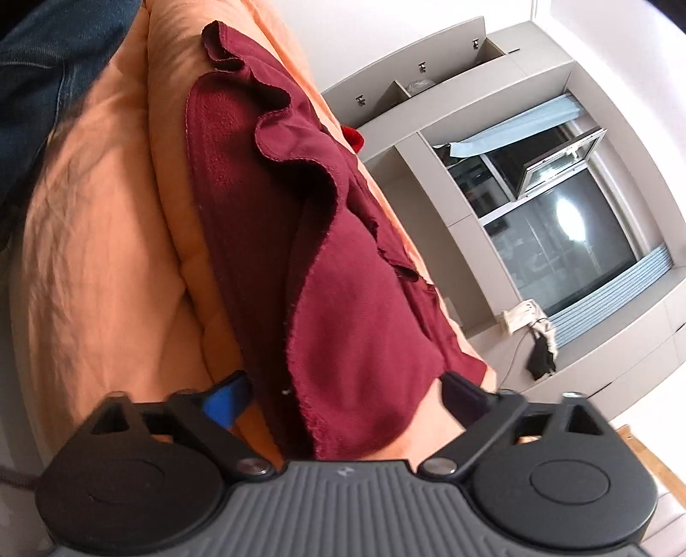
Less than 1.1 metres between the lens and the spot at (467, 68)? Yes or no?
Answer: No.
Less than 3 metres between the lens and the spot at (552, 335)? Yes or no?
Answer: Yes.
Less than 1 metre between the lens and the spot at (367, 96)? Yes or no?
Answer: No.
